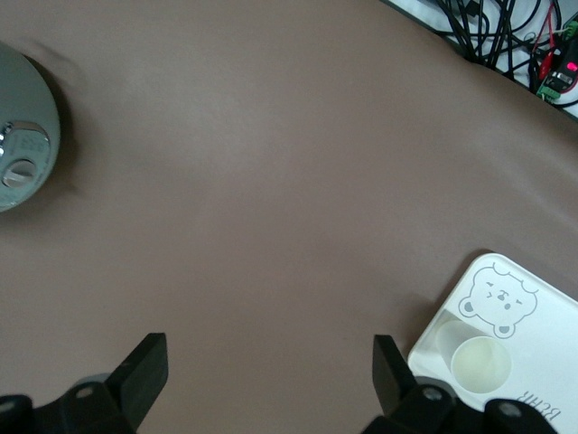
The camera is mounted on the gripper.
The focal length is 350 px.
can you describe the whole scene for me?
a brownish, smooth surface is seen from above, with two black gripper fingers at the bottom edge. a white tray with a bear drawing and a small white cup is at the lower right, and part of a pale green rounded appliance with a knob shows at the left. at the top right there's a bundle of black wires and some electronics with a red light.
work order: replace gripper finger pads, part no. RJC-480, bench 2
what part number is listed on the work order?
RJC-480
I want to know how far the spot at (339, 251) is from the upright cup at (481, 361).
About 240 mm apart.
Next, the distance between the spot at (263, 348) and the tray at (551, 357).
Best guess: 427 mm.
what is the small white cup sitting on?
the cup is on the white tray with the bear drawing.
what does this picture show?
a gripper's view of a mostly bare brownish surface with a white bear-print tray, a small cup, part of a pale green rounded object and some wiring around the edges.
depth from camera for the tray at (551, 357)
I'd say 513 mm.
